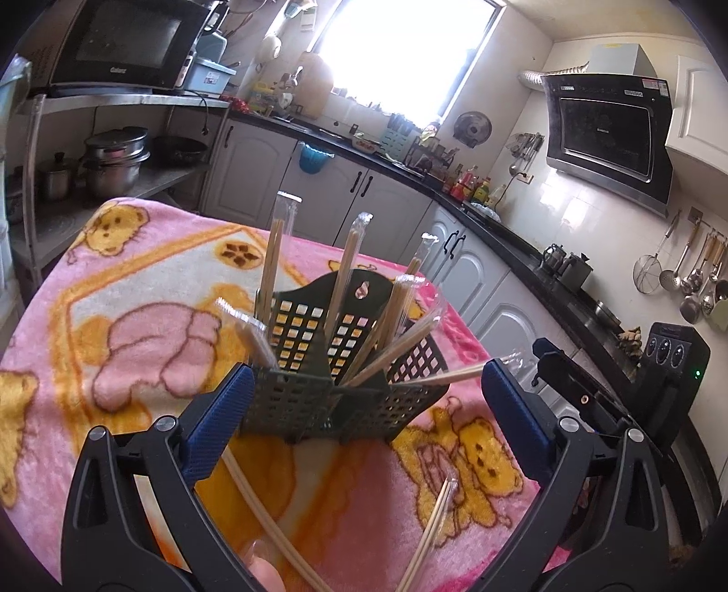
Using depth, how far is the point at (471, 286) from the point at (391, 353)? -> The distance of the point at (471, 286) from the point at (391, 353) is about 94 centimetres.
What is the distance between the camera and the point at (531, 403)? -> Looking through the camera, the point at (531, 403) is about 7 centimetres away.
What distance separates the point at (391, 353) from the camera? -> The picture puts the point at (391, 353) at a depth of 18 centimetres.
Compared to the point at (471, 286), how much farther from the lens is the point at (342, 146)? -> Taking the point at (471, 286) as the reference, the point at (342, 146) is farther away by 32 centimetres.
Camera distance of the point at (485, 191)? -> Relative to the camera, the point at (485, 191) sits at a depth of 175 centimetres.
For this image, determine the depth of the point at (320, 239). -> The camera is separated from the point at (320, 239) by 161 centimetres.
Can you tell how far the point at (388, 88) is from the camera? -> The z-distance from the camera to the point at (388, 88) is 168 centimetres.
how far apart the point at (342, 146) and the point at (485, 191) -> The real-world distance between the point at (342, 146) and the point at (485, 191) is approximately 105 centimetres.
